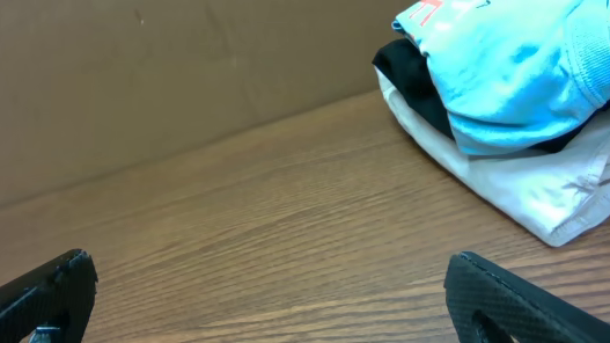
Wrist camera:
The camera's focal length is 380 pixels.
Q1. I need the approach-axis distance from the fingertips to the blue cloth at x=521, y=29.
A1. 19.9 centimetres

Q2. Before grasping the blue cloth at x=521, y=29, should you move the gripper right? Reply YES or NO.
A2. YES

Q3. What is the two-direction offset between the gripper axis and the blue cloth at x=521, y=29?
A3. right: 17.6 centimetres and up: 2.8 centimetres

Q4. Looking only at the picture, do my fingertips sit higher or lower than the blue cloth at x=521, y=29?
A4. lower

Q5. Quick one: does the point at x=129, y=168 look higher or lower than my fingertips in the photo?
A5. higher

